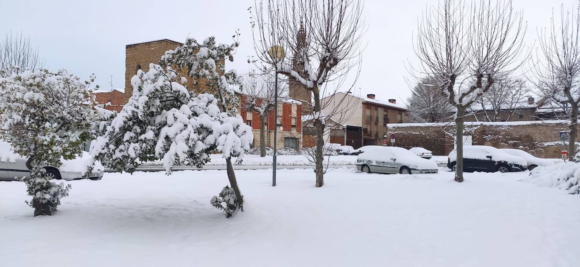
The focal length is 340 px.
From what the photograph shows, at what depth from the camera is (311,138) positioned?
1023 centimetres

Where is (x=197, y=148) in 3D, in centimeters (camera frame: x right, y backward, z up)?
(-145, -537, -23)

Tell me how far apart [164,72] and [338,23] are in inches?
199

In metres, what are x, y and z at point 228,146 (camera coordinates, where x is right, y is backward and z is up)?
(-0.97, -5.38, -0.21)

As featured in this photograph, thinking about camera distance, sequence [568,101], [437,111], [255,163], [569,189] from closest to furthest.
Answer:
1. [569,189]
2. [568,101]
3. [255,163]
4. [437,111]

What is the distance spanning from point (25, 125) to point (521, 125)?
34202 mm

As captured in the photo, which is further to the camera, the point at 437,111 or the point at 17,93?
the point at 437,111

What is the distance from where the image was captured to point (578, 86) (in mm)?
17203

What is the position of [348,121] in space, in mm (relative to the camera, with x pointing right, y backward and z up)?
(8145, -47781, 1735)

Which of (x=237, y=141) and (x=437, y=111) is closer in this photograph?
(x=237, y=141)

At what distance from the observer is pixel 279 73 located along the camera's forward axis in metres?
9.59

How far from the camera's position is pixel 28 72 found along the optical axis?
604 cm

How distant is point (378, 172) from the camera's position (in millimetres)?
14953

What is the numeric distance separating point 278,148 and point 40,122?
2865cm

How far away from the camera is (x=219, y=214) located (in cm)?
702

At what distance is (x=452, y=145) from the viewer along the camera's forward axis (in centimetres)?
3266

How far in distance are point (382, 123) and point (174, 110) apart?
48.2m

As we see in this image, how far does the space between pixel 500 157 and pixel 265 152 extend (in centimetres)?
1557

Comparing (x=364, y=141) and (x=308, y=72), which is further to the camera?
(x=364, y=141)

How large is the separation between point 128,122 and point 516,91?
137 ft

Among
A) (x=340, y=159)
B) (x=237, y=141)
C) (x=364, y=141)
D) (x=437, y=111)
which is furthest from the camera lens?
(x=364, y=141)

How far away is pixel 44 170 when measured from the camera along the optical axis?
20.9 feet

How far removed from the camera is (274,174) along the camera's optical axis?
34.4 ft
